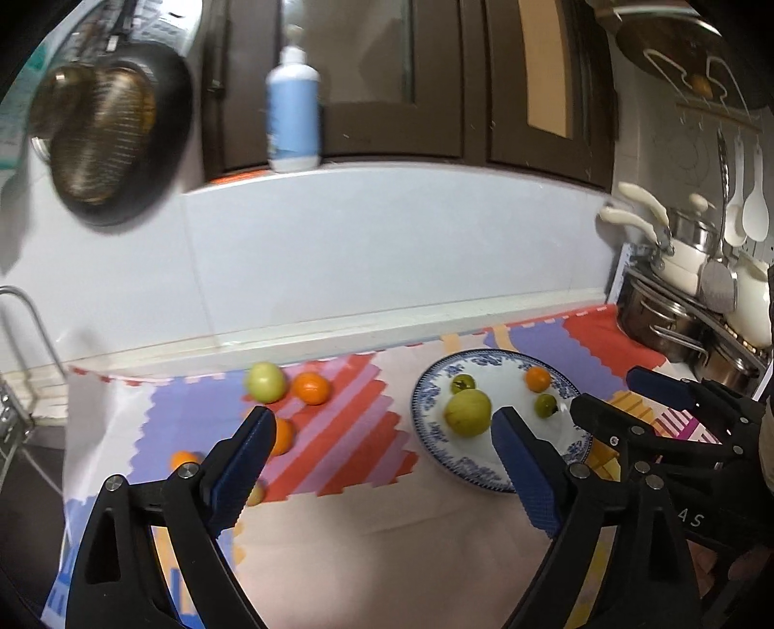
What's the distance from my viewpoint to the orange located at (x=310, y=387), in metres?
It's 0.312 metres away.
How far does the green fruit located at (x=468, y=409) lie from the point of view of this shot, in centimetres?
About 26.7 centimetres from the camera.
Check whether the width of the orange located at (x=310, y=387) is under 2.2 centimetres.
No.
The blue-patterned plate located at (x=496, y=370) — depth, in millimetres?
Around 367 millimetres.
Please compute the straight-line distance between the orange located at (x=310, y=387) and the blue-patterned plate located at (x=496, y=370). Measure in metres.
Looks like 0.233 metres.
